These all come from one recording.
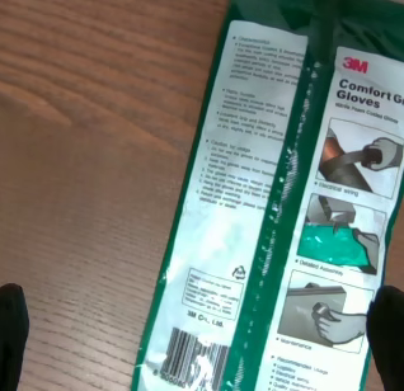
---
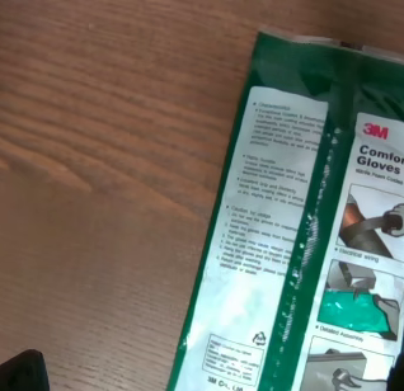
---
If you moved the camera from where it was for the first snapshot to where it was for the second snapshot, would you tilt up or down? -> up
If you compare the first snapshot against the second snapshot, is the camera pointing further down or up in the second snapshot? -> up
